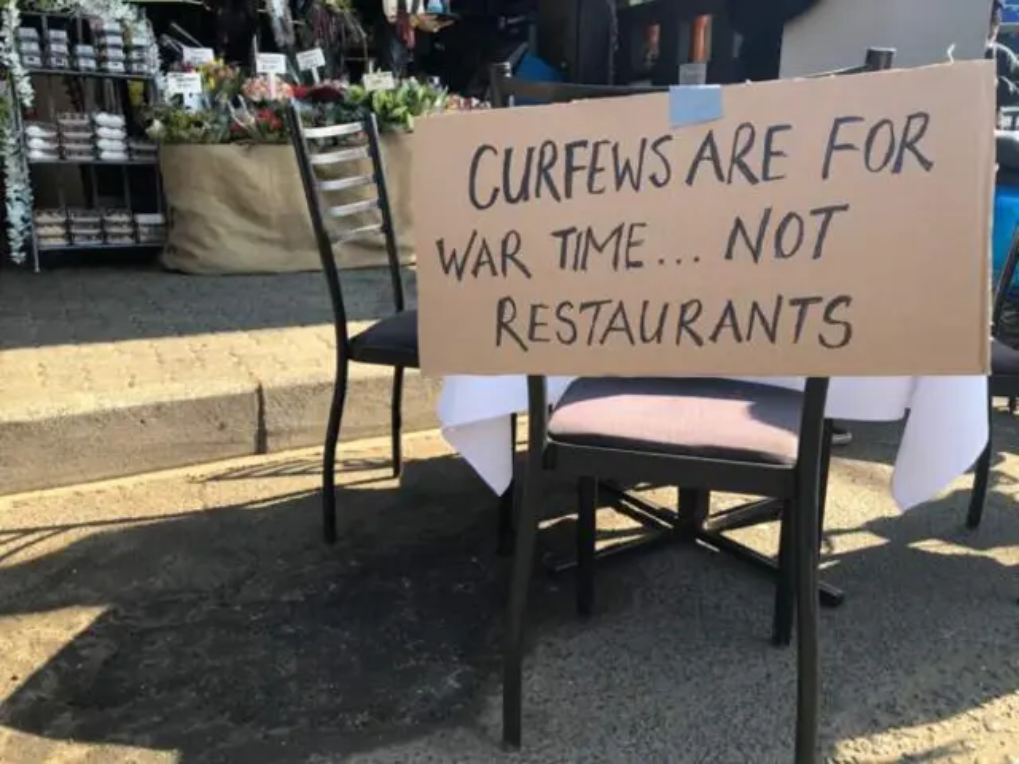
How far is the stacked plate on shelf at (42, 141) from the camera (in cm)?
518.4
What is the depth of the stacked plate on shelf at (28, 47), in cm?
505.9
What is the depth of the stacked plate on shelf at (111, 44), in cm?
529.3
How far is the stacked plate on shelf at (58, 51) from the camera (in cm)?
514.8
